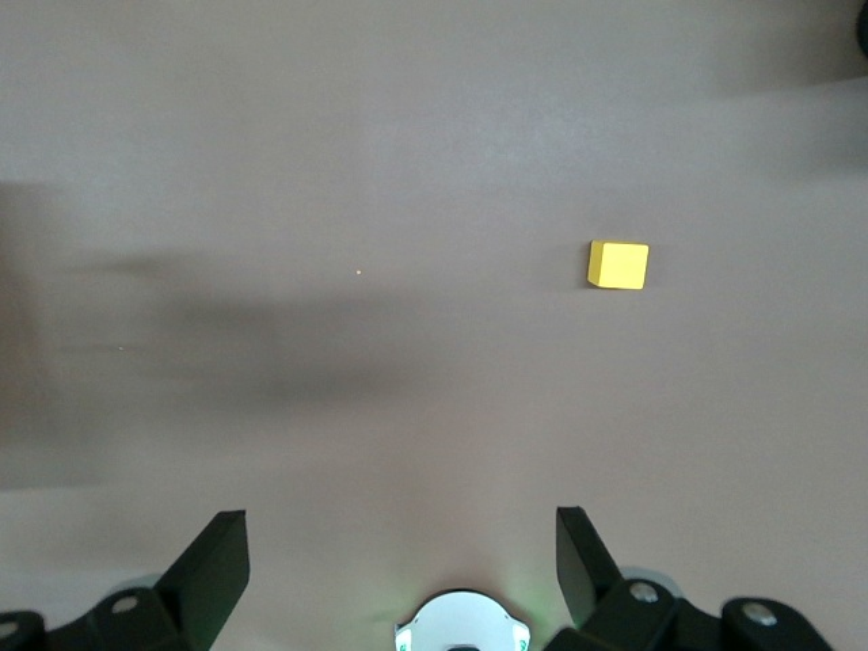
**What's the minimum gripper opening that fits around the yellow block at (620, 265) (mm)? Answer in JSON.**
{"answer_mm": 62}

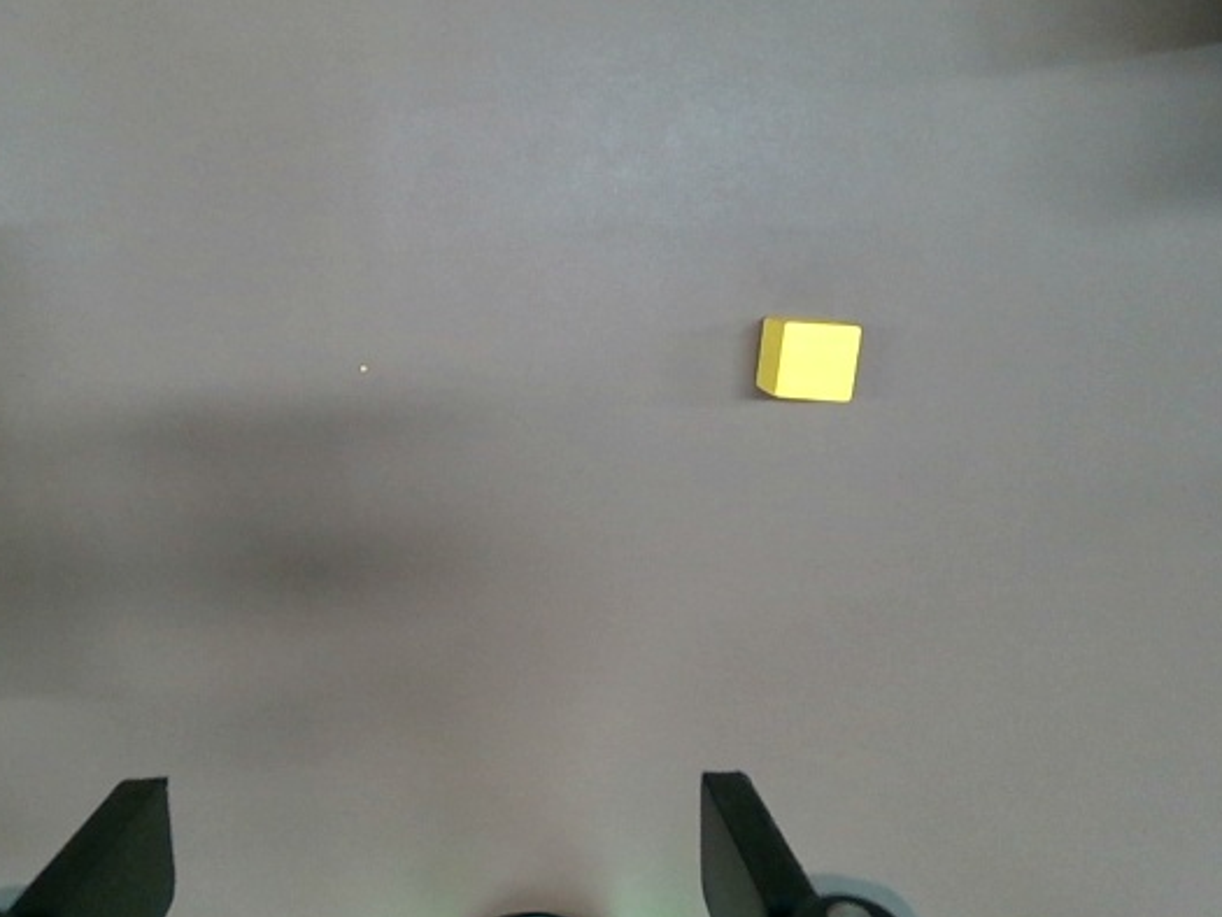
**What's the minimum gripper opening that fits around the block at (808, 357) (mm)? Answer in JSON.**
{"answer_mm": 63}

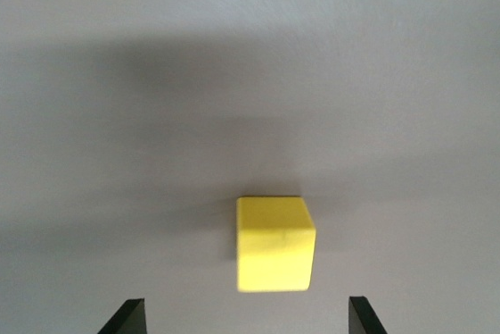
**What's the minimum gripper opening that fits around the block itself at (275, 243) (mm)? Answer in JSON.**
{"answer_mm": 49}

